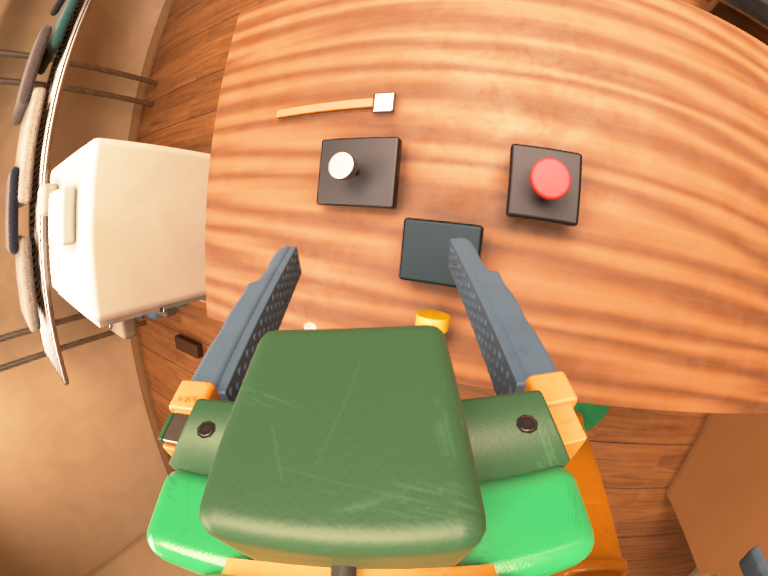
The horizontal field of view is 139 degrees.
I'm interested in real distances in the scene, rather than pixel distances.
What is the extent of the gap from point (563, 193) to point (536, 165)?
4.1 cm

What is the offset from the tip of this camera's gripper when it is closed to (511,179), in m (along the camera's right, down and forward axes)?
(0.155, -0.110, 0.168)

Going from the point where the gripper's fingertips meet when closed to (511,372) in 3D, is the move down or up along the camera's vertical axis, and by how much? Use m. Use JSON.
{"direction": "down", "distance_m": 0.041}

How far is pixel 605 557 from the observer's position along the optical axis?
342 mm

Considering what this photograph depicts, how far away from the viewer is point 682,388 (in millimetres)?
320

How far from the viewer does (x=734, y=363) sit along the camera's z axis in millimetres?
275

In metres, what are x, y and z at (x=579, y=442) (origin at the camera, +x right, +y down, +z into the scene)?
(0.047, 0.037, 0.060)

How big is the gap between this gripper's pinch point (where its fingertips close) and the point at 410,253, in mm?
229

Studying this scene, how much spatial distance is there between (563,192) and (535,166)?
0.133 ft

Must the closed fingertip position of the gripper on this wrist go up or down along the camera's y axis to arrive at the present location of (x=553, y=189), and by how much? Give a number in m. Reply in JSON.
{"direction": "up", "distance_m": 0.086}

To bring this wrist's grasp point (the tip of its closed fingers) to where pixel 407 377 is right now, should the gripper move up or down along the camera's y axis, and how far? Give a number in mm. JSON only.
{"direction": "down", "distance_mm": 29}

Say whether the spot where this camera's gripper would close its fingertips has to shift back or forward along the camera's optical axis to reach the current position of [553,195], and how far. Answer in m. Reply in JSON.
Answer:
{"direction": "forward", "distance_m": 0.123}

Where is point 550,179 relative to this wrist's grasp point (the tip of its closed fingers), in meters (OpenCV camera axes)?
(0.181, -0.097, 0.121)

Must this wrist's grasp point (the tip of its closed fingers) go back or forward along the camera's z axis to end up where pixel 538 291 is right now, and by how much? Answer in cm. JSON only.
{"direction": "forward", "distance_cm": 21.9}

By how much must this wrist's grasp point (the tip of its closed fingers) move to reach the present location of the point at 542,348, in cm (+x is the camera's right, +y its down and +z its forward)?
(5.4, 3.6, -8.0)

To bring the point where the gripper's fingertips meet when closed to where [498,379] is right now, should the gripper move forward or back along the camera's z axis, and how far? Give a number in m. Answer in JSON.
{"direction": "back", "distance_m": 0.076}

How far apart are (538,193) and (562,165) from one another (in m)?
0.042

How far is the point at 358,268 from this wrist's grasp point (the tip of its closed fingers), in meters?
0.303

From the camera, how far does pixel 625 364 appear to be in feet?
1.162

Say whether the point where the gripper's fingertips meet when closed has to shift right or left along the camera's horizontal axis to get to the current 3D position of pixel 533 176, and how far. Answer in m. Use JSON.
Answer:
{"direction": "right", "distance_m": 0.163}
